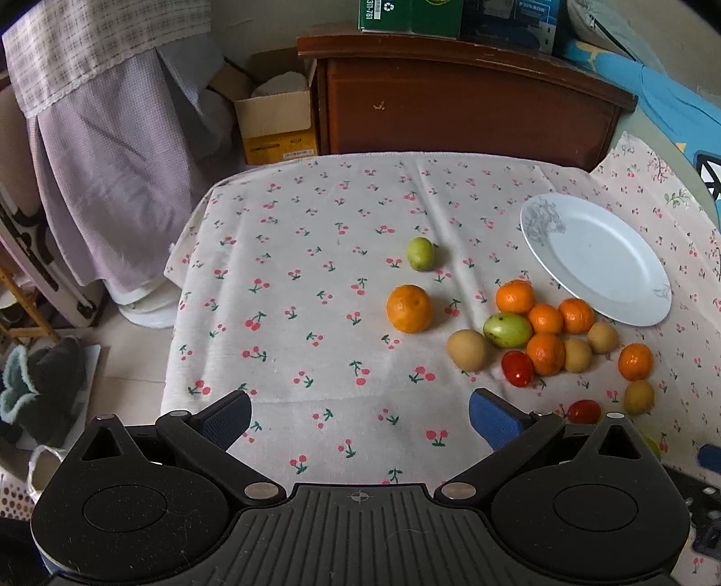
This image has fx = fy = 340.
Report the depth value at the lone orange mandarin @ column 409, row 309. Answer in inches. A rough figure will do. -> 9 inches or so.
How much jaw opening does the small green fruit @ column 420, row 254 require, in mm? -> Looks like 26 millimeters.
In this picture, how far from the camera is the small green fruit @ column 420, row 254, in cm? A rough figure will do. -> It's 28 centimeters away.
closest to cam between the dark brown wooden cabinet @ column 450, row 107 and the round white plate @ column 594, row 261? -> The round white plate sits closer.
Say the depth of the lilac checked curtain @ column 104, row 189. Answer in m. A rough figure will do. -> About 0.39 meters.
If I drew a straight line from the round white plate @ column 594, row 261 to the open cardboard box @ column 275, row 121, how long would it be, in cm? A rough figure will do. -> They're about 51 centimeters apart.
